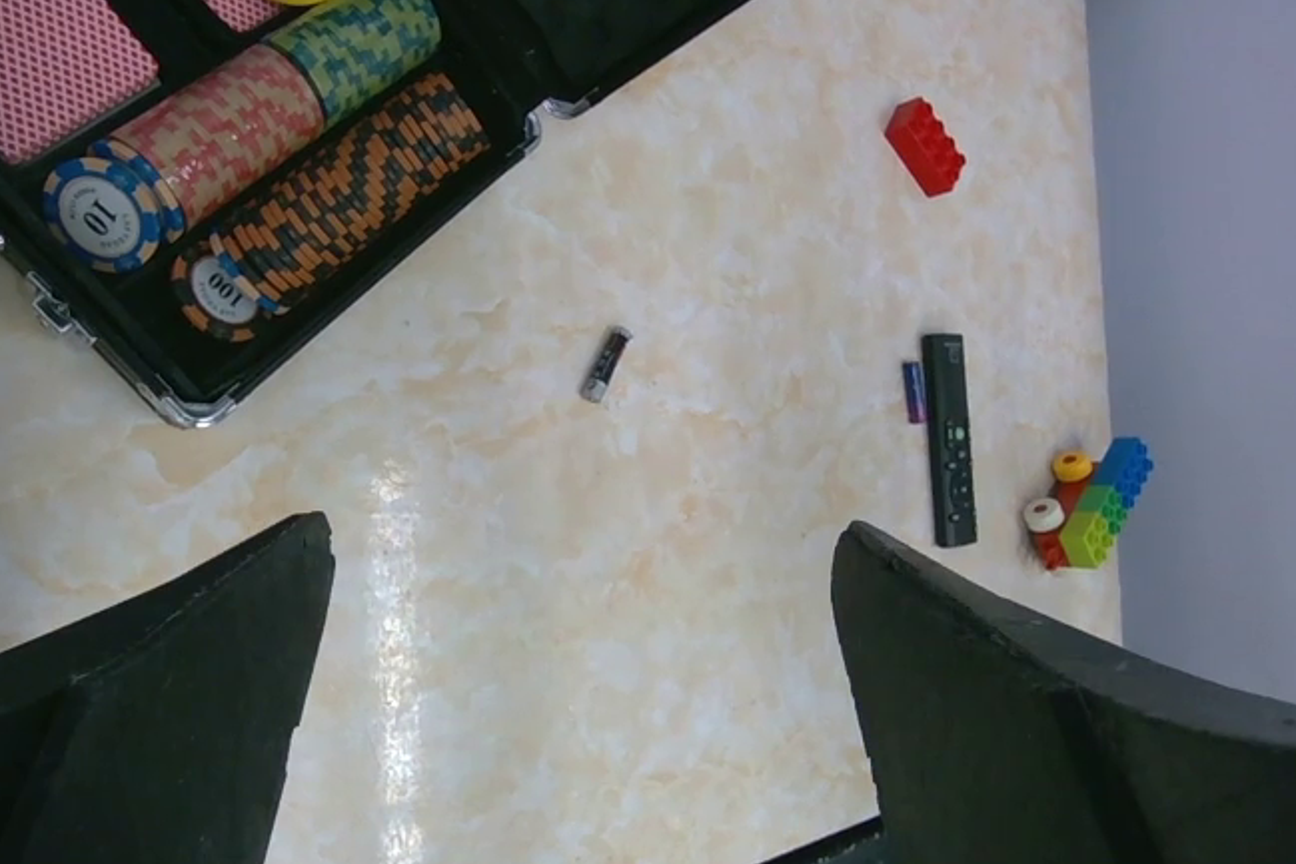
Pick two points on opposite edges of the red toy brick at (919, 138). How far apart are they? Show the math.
Actual size ~ 6.9 cm
Edges: (899, 108), (952, 187)
Size in pixels = sqrt((952 - 899)**2 + (187 - 108)**2) = 95 px
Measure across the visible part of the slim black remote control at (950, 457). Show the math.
Actual size ~ 15.2 cm
Edges: (942, 333), (957, 546)
Size in pixels = sqrt((957 - 942)**2 + (546 - 333)**2) = 214 px
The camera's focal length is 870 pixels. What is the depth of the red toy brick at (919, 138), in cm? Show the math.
Depth = focal length * actual size / size in pixels = 870 * 6.9 / 95 = 63.2 cm
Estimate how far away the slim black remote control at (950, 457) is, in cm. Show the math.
Depth = focal length * actual size / size in pixels = 870 * 15.2 / 214 = 61.8 cm
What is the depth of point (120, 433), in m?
0.32
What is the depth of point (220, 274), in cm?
32.1
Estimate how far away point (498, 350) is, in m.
0.41
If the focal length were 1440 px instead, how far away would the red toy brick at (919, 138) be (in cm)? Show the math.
Depth = focal length * actual size / size in pixels = 1440 * 6.9 / 95 = 104.6 cm
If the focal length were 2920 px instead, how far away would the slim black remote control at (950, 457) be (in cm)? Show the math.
Depth = focal length * actual size / size in pixels = 2920 * 15.2 / 214 = 207.4 cm
